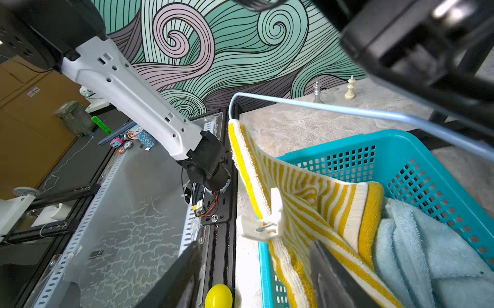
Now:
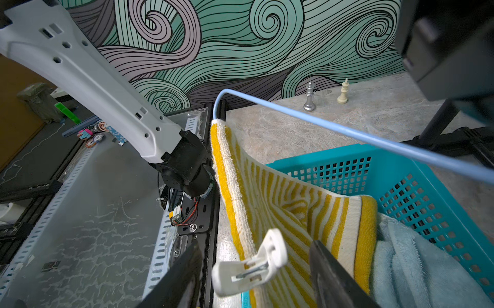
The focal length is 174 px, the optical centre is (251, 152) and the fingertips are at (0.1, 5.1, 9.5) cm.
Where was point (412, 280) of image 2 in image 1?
[411, 247]
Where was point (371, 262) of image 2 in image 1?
[374, 235]
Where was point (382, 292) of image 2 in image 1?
[383, 258]
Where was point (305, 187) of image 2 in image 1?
[314, 177]
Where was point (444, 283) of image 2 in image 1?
[442, 251]
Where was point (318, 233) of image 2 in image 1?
[327, 215]
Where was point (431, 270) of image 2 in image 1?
[431, 241]
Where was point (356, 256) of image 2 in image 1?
[360, 230]
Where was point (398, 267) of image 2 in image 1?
[399, 238]
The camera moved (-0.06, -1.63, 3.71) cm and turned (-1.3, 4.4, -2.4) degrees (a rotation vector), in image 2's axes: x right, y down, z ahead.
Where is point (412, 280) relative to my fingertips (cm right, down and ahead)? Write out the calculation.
In image 1: (411, 247)
Lens distortion: small
Without the rotation = (411, 247) rotated by (1.3, -4.4, 2.4) degrees = (383, 242)
Parallax in y = 242 - 280 = -38 px
Pixels from centre = 242 - 152 = 90 px
Depth = (focal length × move down - pixels from centre × move ahead) / parallax = (174 × (-1.63) - 90 × 3.71) / (-38) = (-283.62 - 333.9) / (-38) = -617.52 / (-38) = 16.3 cm
Right of the camera ≈ 15.2 cm
Down from the camera ≈ 11.3 cm
Offset = (right, down, depth) - fingertips = (15.2, 11.3, 16.3) - (0.1, 5.1, 9.5) = (15.1, 6.2, 6.8) cm
Between the fingers? no
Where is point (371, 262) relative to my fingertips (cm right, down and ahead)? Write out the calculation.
In image 1: (374, 235)
Lens distortion: small
Without the rotation = (374, 235) rotated by (1.3, -4.4, 2.4) degrees = (351, 231)
Parallax in y = 231 - 262 = -31 px
Pixels from centre = 231 - 152 = 79 px
Depth = (focal length × move down - pixels from centre × move ahead) / parallax = (174 × (-1.63) - 79 × 3.71) / (-31) = (-283.62 - 293.09) / (-31) = -576.71 / (-31) = 18.6 cm
Right of the camera ≈ 12.8 cm
Down from the camera ≈ 11.0 cm
Offset = (right, down, depth) - fingertips = (12.8, 11.0, 18.6) - (0.1, 5.1, 9.5) = (12.7, 5.9, 9.1) cm
Between the fingers? no
